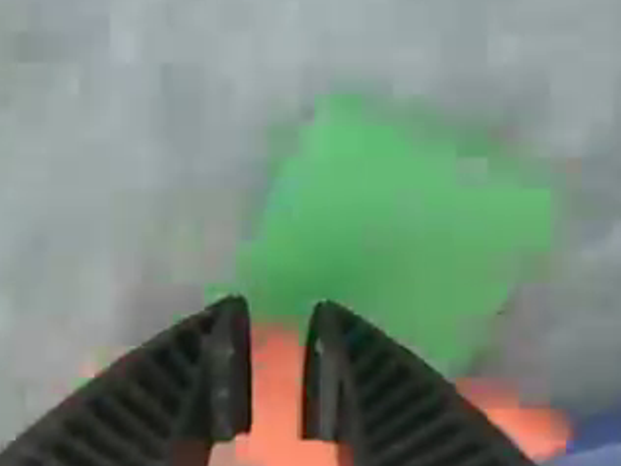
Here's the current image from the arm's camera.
- farther from viewpoint the spot at (496, 248) vs the spot at (616, 335): The spot at (616, 335)
- further back: the spot at (217, 48) or the spot at (392, 455): The spot at (217, 48)
- point-to-point distance the spot at (496, 248)–the spot at (392, 455): 39mm
- camera depth of the spot at (376, 83): 124mm
- depth of the spot at (307, 291): 129mm
